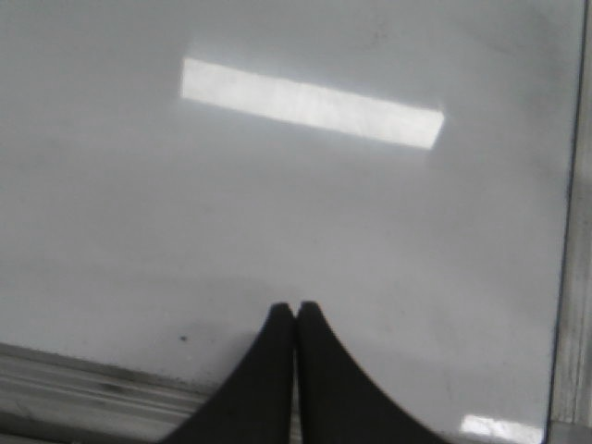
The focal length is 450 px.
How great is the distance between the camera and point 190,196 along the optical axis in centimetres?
15.6

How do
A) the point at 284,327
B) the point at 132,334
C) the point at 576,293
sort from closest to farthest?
the point at 284,327 < the point at 132,334 < the point at 576,293

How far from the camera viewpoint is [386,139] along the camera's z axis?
0.564 ft

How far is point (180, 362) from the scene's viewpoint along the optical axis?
14.5cm

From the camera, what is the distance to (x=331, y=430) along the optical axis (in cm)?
6.4

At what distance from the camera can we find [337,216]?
0.164 metres

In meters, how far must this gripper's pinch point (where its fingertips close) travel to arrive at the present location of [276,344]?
0.028

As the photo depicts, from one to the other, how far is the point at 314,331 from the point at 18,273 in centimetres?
10.2

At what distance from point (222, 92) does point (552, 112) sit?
0.132m

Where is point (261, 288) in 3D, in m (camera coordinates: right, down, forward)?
(-0.013, 0.026, 0.155)

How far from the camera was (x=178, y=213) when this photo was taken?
155 millimetres

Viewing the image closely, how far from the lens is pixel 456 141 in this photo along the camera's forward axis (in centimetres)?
17.7

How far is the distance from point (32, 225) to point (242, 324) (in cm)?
7.4

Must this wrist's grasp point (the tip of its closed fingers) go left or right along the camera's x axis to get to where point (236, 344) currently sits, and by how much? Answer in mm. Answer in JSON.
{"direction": "left", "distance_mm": 21}

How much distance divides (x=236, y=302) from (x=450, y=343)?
76mm

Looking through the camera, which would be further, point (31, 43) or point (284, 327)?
point (31, 43)

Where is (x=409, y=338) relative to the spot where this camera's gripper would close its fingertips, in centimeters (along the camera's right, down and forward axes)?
(3.8, 1.2, 4.1)

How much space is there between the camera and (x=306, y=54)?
17.1 centimetres

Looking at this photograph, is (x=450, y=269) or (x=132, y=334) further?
(x=450, y=269)

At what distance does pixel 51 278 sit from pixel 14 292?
0.011 m

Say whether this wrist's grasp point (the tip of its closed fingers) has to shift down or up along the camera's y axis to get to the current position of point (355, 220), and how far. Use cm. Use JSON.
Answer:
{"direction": "up", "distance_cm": 2.9}

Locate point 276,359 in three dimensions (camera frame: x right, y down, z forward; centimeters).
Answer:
(-0.4, 2.8, 8.5)

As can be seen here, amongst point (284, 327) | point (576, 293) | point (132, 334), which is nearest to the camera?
point (284, 327)

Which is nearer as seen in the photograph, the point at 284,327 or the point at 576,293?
the point at 284,327

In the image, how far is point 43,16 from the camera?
0.157 m

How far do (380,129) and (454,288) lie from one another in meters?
0.065

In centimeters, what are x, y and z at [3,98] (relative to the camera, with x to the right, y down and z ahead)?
(-9.8, -3.8, 15.1)
